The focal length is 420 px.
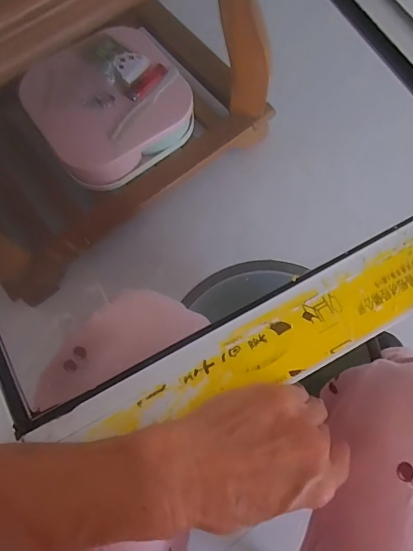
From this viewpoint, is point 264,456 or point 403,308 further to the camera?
point 403,308

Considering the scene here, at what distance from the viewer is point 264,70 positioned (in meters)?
0.663

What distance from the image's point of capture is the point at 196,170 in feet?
2.738

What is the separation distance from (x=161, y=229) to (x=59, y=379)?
1.763ft

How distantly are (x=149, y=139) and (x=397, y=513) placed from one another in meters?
0.604

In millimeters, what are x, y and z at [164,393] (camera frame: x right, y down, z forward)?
(-25, 69, 244)

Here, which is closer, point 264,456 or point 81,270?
point 264,456

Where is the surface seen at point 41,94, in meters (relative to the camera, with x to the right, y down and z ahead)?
(-0.284, -0.311, 0.721)

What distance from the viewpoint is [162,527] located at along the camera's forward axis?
7.64 inches

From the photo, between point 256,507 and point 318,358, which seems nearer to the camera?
point 256,507

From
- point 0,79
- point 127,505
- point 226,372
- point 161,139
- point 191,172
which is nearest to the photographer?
point 127,505

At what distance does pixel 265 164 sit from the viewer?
2.888 ft

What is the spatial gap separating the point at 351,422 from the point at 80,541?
188 mm

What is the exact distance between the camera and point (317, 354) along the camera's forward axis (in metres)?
0.249

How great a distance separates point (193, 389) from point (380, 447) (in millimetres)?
132

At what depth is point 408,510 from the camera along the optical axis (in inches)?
10.04

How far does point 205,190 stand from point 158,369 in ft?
2.132

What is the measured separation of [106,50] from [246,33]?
0.857ft

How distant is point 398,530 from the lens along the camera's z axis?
0.253 m

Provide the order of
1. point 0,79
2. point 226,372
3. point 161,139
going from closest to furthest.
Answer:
point 226,372
point 0,79
point 161,139

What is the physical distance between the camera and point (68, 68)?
28.27 inches

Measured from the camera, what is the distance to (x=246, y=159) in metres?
0.865

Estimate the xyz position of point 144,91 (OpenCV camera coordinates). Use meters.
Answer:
(-0.104, -0.309, 0.706)
